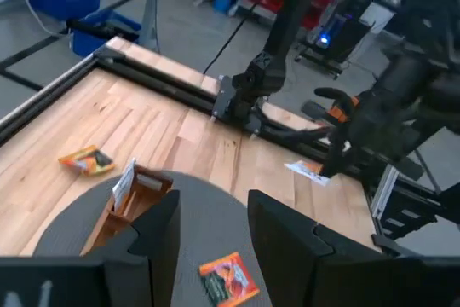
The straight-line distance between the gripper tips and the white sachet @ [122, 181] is 28 centimetres.
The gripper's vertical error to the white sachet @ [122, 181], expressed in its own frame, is 10 centimetres down.
